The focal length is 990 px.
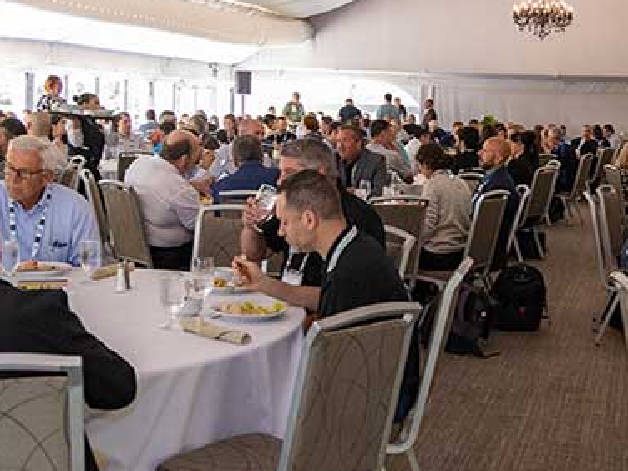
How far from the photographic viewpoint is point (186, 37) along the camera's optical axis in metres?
16.4

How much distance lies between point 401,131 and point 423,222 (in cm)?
849

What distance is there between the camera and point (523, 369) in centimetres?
554

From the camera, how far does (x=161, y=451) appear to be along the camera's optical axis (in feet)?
8.84

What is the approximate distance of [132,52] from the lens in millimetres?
17556

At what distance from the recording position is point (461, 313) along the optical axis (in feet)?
19.0

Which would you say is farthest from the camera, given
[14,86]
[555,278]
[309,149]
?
[14,86]

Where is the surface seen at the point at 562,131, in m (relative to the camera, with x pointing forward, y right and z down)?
(17.82, 4.56, -1.93)

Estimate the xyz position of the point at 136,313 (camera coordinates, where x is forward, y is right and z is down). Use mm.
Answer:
(3168, -541, 239)

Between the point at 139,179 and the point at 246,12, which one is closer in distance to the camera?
the point at 139,179

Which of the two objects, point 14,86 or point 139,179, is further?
point 14,86

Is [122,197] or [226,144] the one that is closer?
[122,197]

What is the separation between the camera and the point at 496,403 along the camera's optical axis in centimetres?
490

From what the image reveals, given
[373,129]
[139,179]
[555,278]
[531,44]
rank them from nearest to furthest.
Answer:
[139,179]
[555,278]
[373,129]
[531,44]

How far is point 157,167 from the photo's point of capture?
18.8ft

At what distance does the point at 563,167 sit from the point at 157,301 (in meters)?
11.4

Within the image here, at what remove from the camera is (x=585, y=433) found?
14.5 feet

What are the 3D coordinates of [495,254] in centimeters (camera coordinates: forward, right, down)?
(690, 128, 14)

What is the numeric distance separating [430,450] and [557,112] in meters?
17.3

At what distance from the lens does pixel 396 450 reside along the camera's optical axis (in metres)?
2.98

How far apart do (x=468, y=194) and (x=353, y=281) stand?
362 cm

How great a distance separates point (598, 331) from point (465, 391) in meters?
1.74

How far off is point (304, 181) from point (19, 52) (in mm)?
12785
